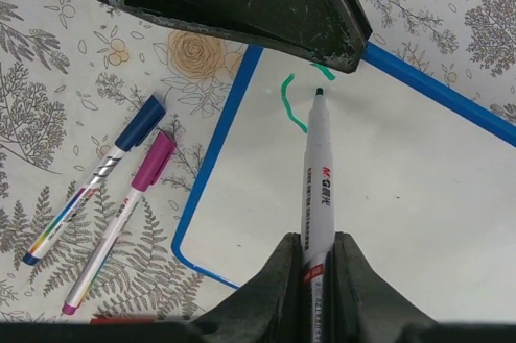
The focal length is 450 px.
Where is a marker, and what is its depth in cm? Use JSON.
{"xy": [150, 114], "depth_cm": 30.3}
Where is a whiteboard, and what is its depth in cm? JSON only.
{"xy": [501, 244], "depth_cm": 23.3}
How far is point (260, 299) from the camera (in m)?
0.090
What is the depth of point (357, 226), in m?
0.238
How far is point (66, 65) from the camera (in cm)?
30.0
